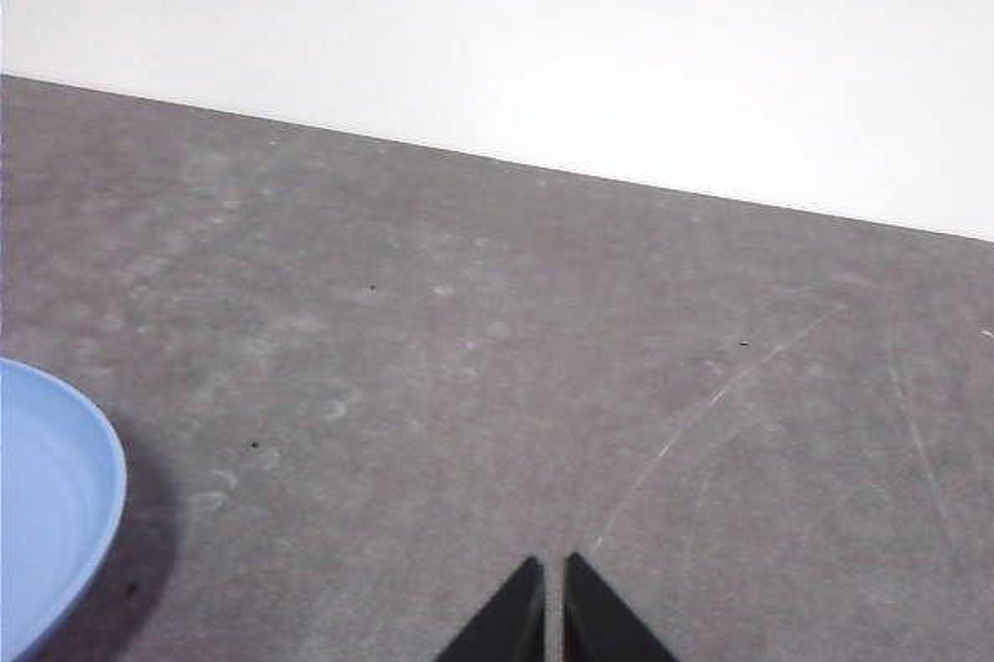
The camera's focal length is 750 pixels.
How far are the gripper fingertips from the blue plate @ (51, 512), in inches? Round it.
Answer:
9 in
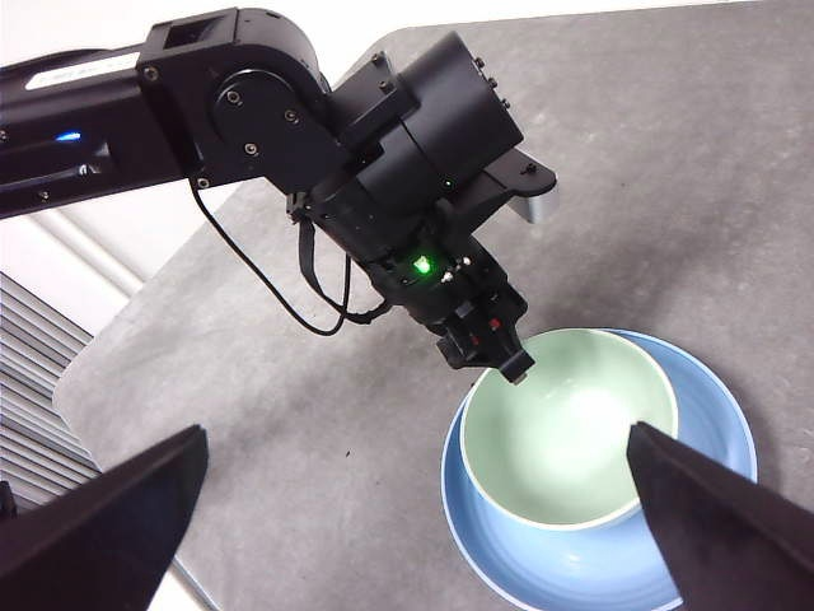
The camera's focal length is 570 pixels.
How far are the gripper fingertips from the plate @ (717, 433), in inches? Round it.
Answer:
12 in
